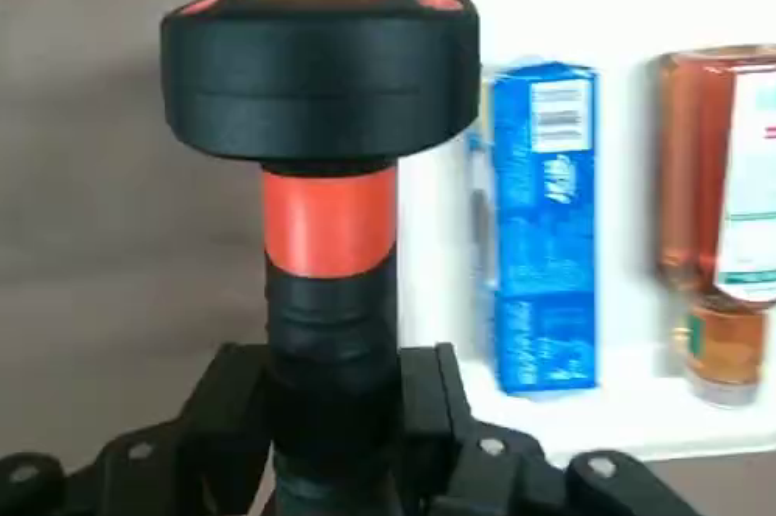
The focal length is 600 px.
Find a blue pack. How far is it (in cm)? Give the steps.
Position in the image: (545, 257)
Opposite edges: (541, 391), (542, 64)
Apparent span = √((542 − 541)² + (391 − 64)²) = 327 px
Real span ≈ 17.5 cm
Distance from the camera = focal length × real span ÷ apparent span = 600 × 17.5 ÷ 327 = 32.1 cm
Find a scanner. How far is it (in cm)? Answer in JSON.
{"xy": [325, 70], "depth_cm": 8.5}
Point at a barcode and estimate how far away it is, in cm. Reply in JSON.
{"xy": [560, 117], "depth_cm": 28.8}
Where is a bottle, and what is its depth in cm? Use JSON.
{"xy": [767, 171], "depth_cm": 29.0}
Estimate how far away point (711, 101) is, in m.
0.292
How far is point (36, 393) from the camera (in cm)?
40.4
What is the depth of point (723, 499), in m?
0.414
